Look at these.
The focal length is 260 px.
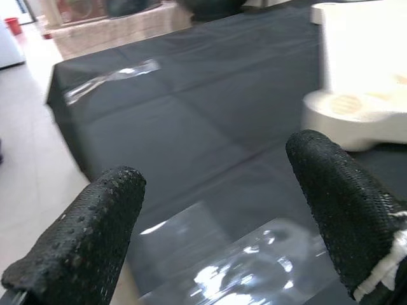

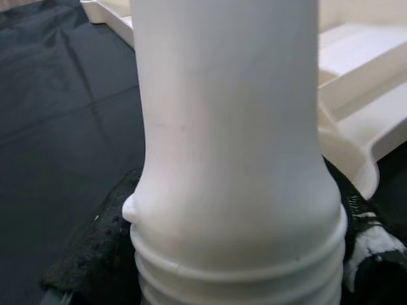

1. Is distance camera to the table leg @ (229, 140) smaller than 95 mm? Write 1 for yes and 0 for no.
1
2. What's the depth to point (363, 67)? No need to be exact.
211 mm or so.
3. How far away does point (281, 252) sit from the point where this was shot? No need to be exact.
Depth: 54 mm.
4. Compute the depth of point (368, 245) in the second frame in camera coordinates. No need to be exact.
58 mm from the camera.
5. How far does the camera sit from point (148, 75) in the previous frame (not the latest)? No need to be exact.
About 462 mm.
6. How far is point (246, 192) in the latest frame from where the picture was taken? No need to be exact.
54 mm or so.
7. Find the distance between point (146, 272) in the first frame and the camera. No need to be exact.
Somewhere near 182 mm.
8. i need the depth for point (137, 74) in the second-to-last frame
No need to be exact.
About 470 mm.
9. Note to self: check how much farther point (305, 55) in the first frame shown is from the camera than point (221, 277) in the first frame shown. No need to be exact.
Roughly 280 mm.
